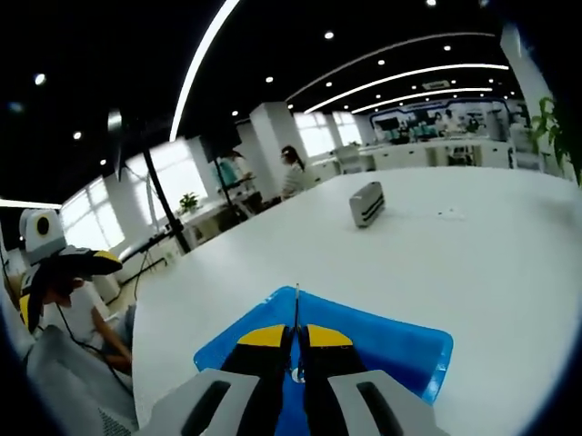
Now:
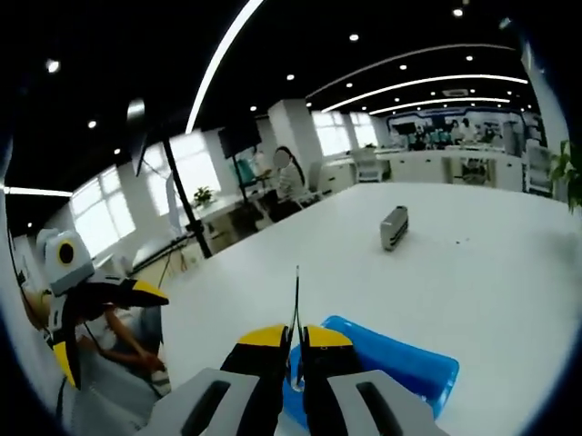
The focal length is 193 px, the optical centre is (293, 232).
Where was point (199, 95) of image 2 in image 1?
[180, 102]
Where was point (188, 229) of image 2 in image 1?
[168, 227]
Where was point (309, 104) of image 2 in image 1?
[290, 105]
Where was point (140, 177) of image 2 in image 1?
[124, 184]
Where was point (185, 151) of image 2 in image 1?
[170, 159]
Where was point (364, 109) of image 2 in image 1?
[346, 108]
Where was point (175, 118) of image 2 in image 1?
[158, 126]
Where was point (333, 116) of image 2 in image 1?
[315, 117]
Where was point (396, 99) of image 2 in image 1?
[378, 96]
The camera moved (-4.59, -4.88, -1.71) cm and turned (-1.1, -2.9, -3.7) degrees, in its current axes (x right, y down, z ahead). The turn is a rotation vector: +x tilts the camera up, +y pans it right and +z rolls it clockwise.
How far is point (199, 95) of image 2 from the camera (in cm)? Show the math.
Same point in image 1: (180, 102)
Lens distortion: too large to triangulate
Depth by eye ≈ 208.0 cm
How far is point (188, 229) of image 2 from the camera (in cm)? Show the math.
Same point in image 1: (168, 227)
Lens distortion: too large to triangulate
Depth by eye ≈ 76.3 cm
